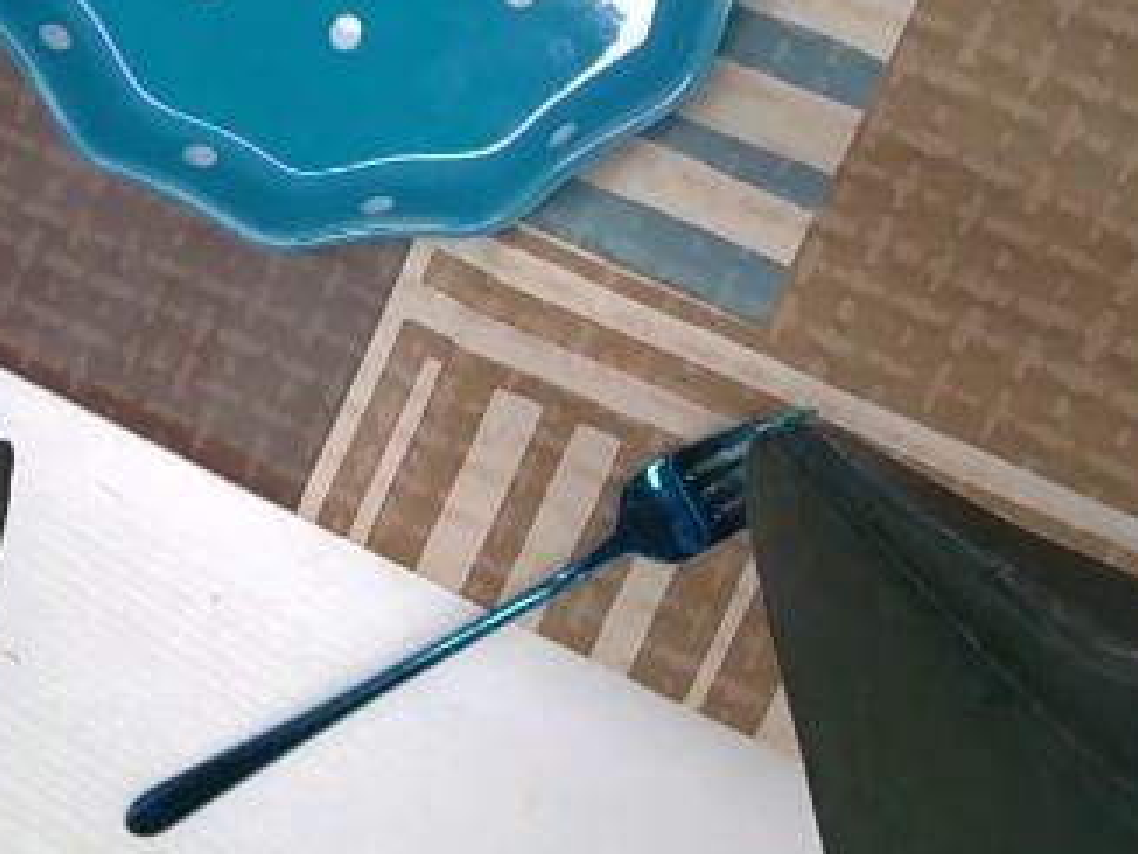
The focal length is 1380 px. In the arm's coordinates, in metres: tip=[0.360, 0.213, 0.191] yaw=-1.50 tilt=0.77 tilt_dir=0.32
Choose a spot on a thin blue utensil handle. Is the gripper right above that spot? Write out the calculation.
Thin blue utensil handle: pixel (204, 782)
Where the gripper would land: (555, 245)
Offset right in the picture ≈ -0.089 m
Offset up in the picture ≈ -0.146 m
Picture right, in the arm's axes = (cos(yaw), sin(yaw)) = (cos(-1.50), sin(-1.50)) = (0.071, -0.997)
Picture up, in the arm's axes = (-sin(yaw), cos(yaw)) = (0.997, 0.071)
Move = offset right * picture right + offset up * picture up = -0.089 * (0.071, -0.997) + (-0.146) * (0.997, 0.071) = (-0.152, 0.078) m
Target = tip + move = (0.360, 0.213) + (-0.152, 0.078) = (0.208, 0.291) m
Distance to move = sqrt((-0.152)^2 + 0.078^2) = 0.171 m
Lined up (within 0.02 m)? 0.171 >= 0.02, so no
